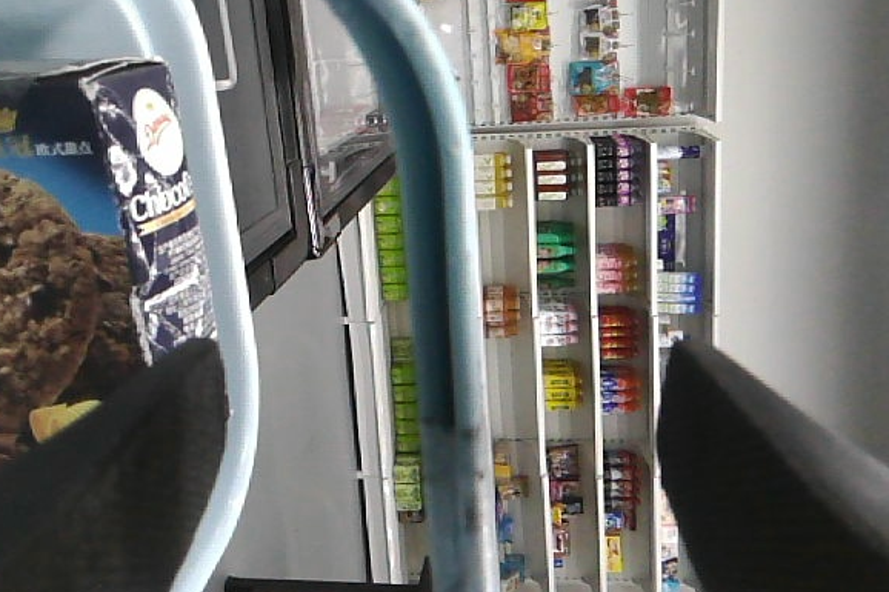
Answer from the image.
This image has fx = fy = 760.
Counting only the direction the gripper points, the yellow crown at x=3, y=120 is ahead of the jaw tips by 7.8 cm.
In the gripper's own frame, the yellow crown at x=3, y=120's up/down displacement from the approach line is 2.2 cm up.
In the left-right direction, the yellow crown at x=3, y=120 is displaced from the claw by 10.7 cm to the left.
